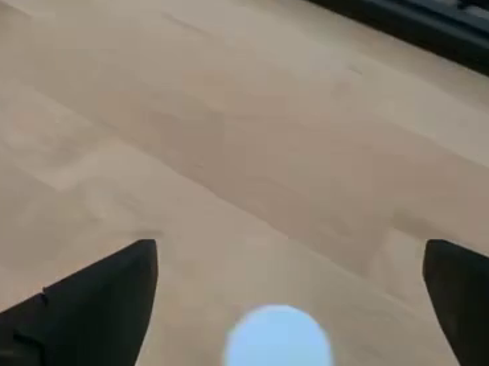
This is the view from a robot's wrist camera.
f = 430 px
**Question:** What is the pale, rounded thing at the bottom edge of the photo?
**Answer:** It is a blurry, pale bluish-white object with a rounded top, but it is too unclear to say exactly what it is.

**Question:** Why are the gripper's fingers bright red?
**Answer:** The gripper's fingers are not red; they are black.

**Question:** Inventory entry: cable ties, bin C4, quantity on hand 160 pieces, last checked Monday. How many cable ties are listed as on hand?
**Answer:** The entry lists 160 pieces on hand.

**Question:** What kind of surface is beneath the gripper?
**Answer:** It is a light brown surface that looks like wood planks or boards.

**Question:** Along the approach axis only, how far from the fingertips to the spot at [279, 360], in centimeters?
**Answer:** Something like 6.4 cm.

